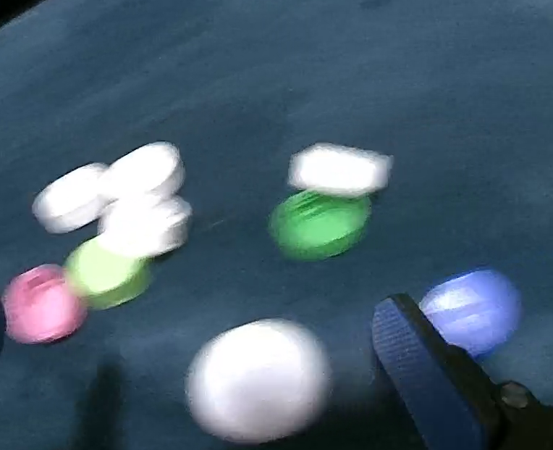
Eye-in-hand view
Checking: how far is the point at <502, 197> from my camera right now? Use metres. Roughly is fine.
That's 0.17 metres.
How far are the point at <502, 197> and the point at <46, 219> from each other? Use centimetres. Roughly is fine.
Somewhere around 22 centimetres.
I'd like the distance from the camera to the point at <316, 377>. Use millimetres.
I'd say 146 millimetres.
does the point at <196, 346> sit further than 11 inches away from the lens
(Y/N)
N
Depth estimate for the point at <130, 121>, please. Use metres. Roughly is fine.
Close to 0.24 metres.
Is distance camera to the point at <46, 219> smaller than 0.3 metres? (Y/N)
Y
